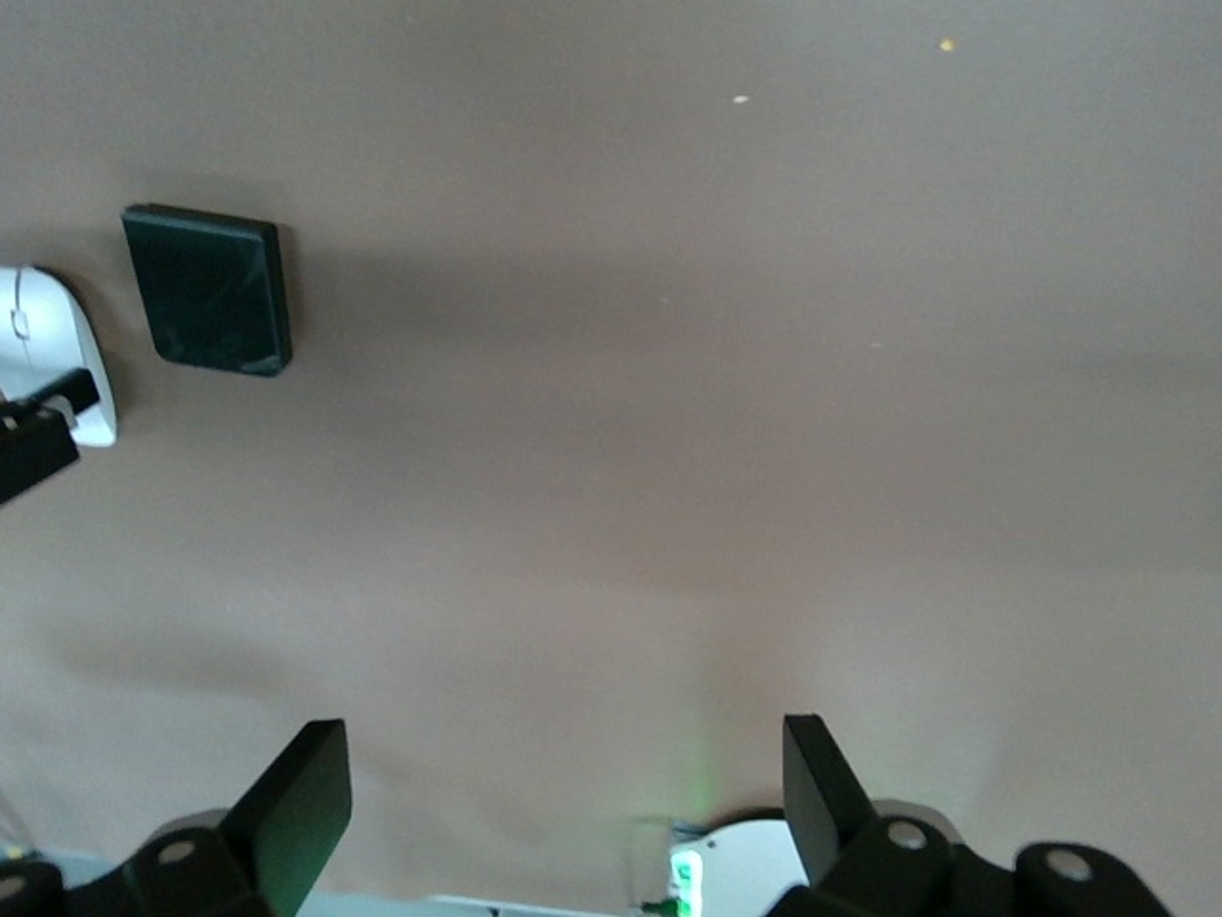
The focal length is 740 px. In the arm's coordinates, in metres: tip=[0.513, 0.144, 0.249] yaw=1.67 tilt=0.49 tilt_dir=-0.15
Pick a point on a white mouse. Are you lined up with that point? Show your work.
White mouse: at (48, 342)
Where the gripper would land: (654, 301)
Error right in the picture ≈ -0.334 m
Error up in the picture ≈ -0.029 m
Picture right, in the arm's axes = (cos(yaw), sin(yaw)) = (cos(1.67), sin(1.67)) = (-0.099, 0.995)
Picture up, in the arm's axes = (-sin(yaw), cos(yaw)) = (-0.995, -0.099)
Move = error right × picture right + error up × picture up = -0.334 × (-0.099, 0.995) + (-0.029) × (-0.995, -0.099) = (0.062, -0.329) m
Goal = tip + move = (0.513, 0.144) + (0.062, -0.329) = (0.575, -0.185) m
Distance to move = √(0.062² + (-0.329)²) = 0.335 m
Lined up (within 0.02 m)? 0.335 ≥ 0.02, so no
